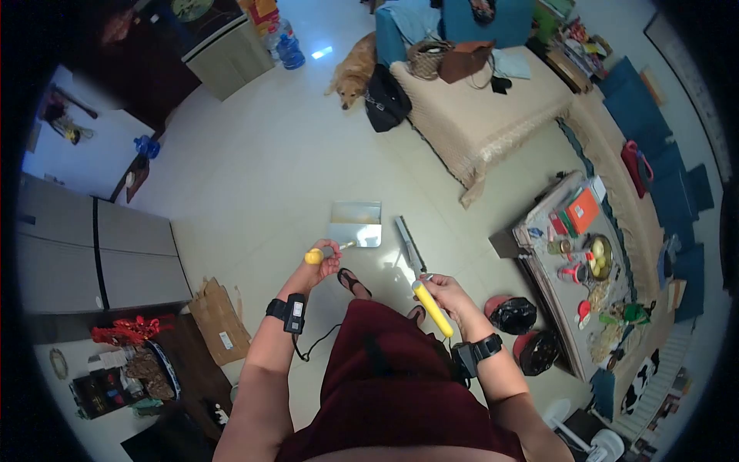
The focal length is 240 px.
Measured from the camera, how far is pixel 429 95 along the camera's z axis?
1088 mm

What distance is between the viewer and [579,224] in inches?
29.37

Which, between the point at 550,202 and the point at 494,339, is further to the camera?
the point at 550,202

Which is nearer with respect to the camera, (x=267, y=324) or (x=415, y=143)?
(x=267, y=324)

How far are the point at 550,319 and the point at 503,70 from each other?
1.47 metres

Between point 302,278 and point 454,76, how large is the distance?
4.113ft

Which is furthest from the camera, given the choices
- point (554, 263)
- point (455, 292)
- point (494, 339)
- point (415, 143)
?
point (415, 143)

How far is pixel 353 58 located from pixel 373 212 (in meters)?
1.19

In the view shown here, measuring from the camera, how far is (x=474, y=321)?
381mm

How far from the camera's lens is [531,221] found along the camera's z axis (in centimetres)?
94.8

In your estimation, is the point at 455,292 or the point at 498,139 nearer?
the point at 455,292

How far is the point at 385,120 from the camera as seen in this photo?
53.26 inches

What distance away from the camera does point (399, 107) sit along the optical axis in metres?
1.26

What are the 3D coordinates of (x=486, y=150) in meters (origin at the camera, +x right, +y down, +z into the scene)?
(0.530, -0.421, 1.020)

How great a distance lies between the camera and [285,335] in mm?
357

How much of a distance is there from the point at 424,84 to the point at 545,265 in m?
1.11

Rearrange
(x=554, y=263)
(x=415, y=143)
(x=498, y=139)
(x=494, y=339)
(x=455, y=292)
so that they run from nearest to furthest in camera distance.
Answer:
(x=494, y=339), (x=455, y=292), (x=554, y=263), (x=498, y=139), (x=415, y=143)

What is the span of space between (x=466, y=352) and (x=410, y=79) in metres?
1.30

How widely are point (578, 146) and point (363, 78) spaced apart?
1.72 m

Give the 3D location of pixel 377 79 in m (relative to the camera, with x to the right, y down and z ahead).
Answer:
(-0.005, -0.943, 1.203)

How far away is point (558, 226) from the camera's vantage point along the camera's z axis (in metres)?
0.88

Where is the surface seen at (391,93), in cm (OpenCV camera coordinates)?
(7.7, -84.3, 121.4)

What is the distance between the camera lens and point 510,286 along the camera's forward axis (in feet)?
4.01
